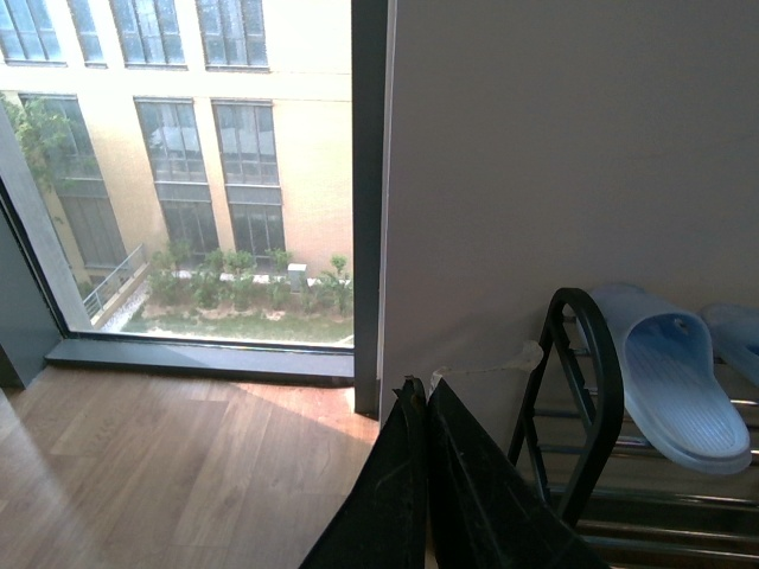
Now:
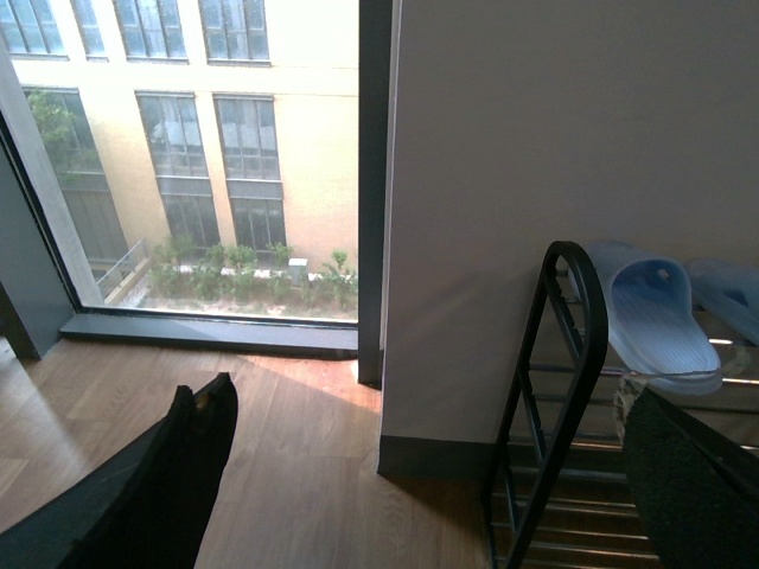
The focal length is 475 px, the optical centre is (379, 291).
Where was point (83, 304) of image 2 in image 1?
[70, 329]
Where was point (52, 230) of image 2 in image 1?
[42, 257]
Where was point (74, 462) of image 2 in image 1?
[55, 503]
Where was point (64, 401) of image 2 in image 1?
[48, 434]
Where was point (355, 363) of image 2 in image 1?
[351, 391]
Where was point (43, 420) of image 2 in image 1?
[26, 453]
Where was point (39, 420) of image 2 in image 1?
[22, 453]
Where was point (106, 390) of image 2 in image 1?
[93, 421]
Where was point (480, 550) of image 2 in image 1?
out of view
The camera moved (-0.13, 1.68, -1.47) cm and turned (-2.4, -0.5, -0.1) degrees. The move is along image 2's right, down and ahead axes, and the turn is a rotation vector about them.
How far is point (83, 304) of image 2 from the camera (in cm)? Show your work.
Match in image 1: (70, 329)
Lens distortion: small
With the camera's turn undone = (70, 329) rotated by (2.4, 0.5, 0.1) degrees = (77, 308)
Shift in x = 77 - 83 = -6 px, too small to triangulate
Depth by eye ≈ 117.9 cm
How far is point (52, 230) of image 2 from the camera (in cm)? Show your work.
Match in image 1: (42, 257)
Lens distortion: small
With the camera's turn undone = (42, 257) rotated by (2.4, 0.5, 0.1) degrees = (47, 237)
Shift in y = 237 - 230 = 7 px, too small to triangulate
Depth by eye ≈ 104.4 cm
